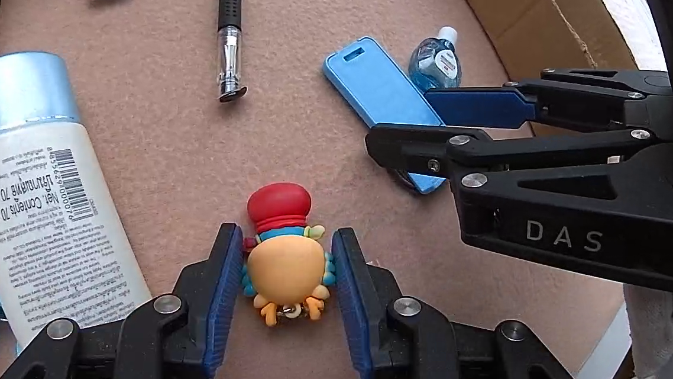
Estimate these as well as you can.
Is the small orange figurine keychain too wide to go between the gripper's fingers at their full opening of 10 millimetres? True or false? True
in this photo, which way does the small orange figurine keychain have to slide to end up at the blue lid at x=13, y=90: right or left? Left
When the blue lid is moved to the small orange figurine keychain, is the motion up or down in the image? Down
